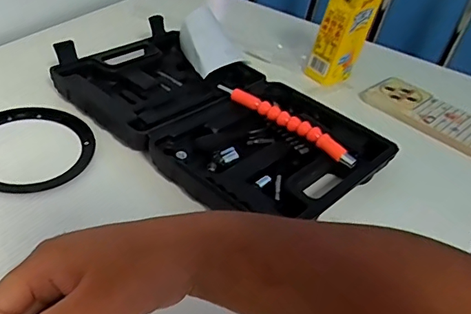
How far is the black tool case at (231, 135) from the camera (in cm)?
53.0
